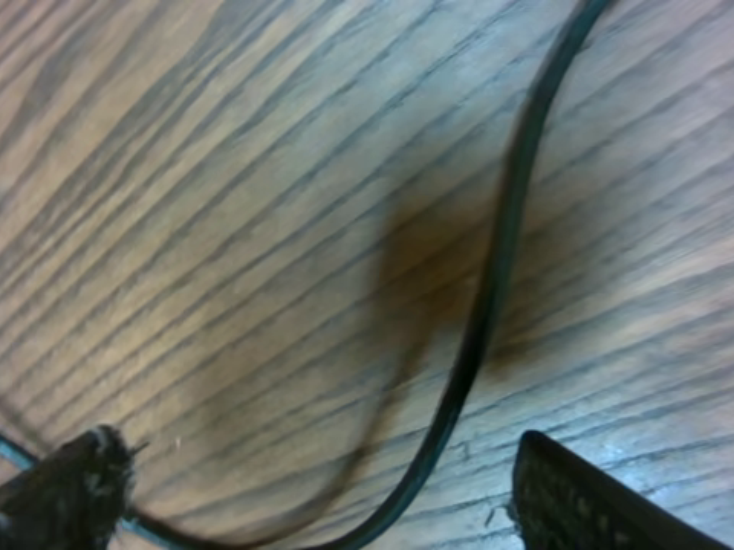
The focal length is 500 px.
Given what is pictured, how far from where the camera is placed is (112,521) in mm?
85

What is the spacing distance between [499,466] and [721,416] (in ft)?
0.16

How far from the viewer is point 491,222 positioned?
0.378 ft

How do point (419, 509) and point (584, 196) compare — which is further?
point (419, 509)

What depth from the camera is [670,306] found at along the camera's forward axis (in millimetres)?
113

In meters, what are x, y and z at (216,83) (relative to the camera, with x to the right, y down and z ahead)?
(-0.037, -0.047, 0.119)

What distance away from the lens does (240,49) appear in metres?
0.12

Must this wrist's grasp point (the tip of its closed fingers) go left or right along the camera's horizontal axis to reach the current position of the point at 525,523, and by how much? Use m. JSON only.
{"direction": "right", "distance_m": 0.037}

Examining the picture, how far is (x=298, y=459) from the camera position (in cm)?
13.5

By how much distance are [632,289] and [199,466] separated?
0.401ft

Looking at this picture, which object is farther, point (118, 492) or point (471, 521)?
point (471, 521)

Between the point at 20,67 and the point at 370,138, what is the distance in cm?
9.8

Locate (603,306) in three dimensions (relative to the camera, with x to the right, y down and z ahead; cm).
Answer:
(5.3, 0.7, 11.5)

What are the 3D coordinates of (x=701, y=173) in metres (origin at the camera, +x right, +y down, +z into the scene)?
(0.069, -0.021, 0.107)

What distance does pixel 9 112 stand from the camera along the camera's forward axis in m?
0.13

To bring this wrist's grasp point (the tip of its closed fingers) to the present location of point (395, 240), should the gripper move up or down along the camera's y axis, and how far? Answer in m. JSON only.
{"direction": "up", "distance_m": 0.043}

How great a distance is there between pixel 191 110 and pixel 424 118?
0.189ft

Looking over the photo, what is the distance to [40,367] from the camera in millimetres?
143

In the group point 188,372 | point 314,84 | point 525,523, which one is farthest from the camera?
point 188,372

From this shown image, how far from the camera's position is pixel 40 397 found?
145 millimetres

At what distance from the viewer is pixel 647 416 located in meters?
0.12

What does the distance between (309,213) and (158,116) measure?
47mm

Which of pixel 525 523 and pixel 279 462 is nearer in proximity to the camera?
pixel 525 523

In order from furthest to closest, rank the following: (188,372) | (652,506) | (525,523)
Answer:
1. (188,372)
2. (525,523)
3. (652,506)

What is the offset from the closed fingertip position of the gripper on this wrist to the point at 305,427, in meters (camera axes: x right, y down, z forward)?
(-0.009, 0.007, 0.038)

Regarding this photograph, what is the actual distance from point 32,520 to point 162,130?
0.09m

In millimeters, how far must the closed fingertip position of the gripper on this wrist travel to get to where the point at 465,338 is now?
46
